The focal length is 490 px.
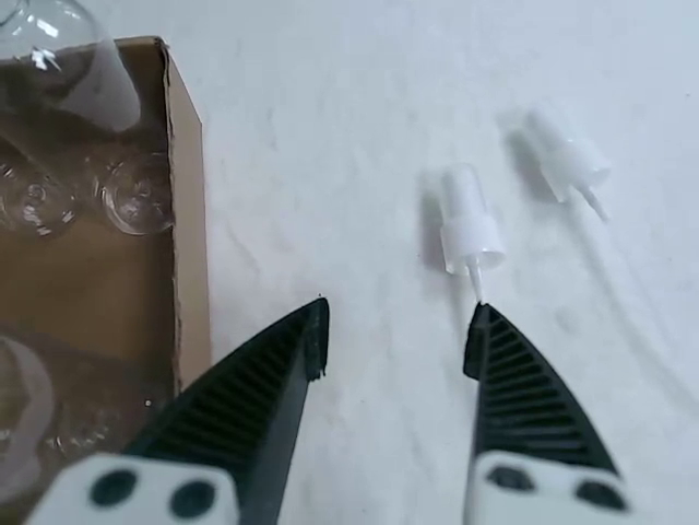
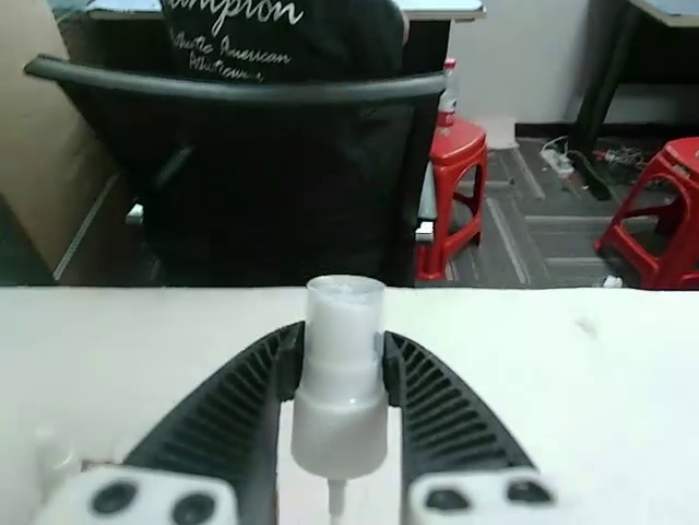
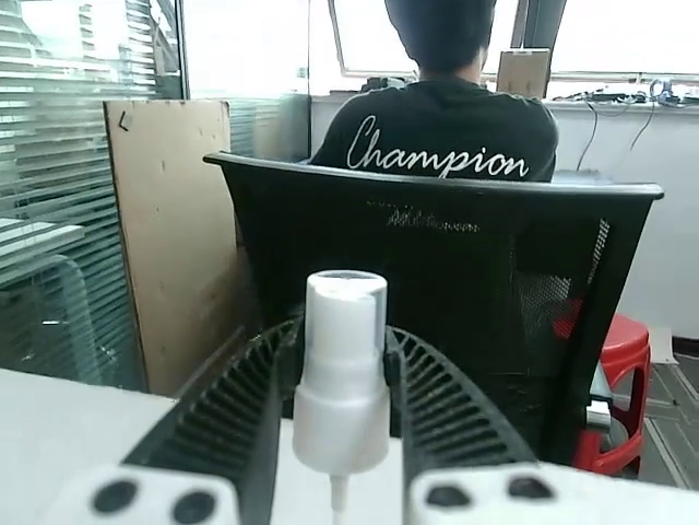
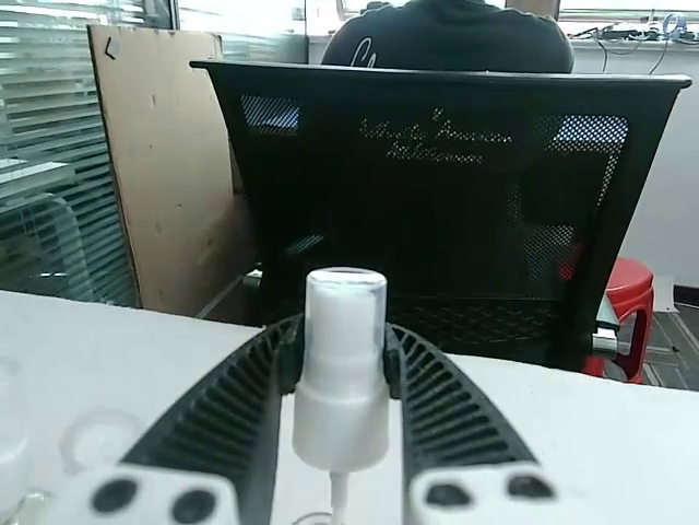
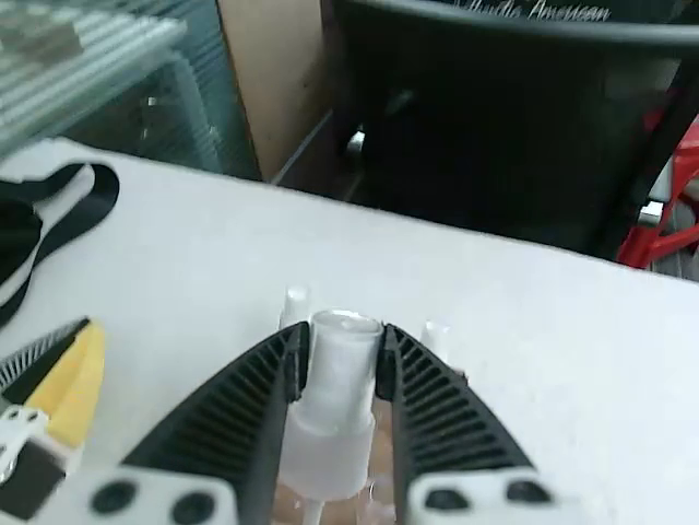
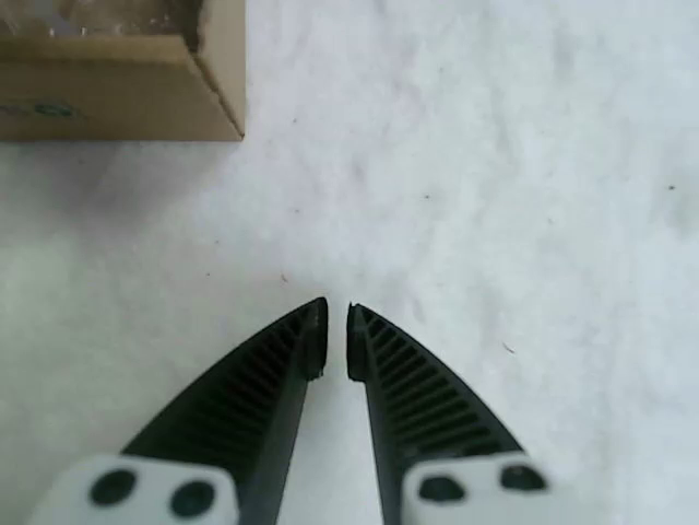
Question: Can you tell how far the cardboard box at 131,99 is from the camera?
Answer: about 0.111 m

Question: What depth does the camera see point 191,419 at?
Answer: about 0.093 m

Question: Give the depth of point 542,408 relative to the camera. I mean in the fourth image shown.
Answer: about 0.340 m

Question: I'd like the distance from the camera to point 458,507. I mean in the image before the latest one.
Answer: about 0.074 m

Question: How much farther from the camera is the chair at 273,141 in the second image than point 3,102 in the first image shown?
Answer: 0.526 m

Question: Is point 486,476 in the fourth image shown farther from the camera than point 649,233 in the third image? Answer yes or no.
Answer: no

